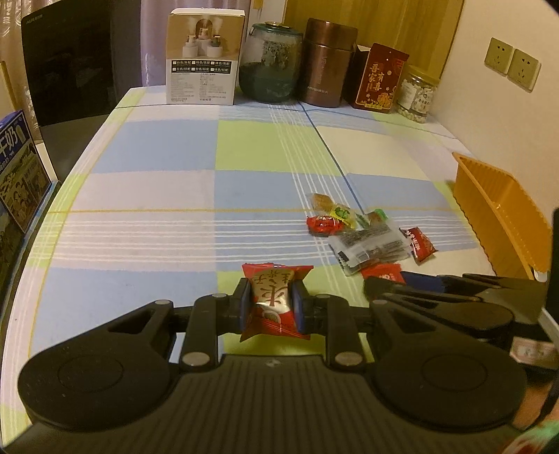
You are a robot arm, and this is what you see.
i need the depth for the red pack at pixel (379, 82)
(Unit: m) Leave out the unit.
0.497
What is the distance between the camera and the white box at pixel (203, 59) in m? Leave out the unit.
0.384
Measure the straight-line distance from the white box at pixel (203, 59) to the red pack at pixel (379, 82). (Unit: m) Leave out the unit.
0.382
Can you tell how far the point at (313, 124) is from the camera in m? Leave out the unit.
0.455
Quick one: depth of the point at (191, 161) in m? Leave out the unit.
0.322
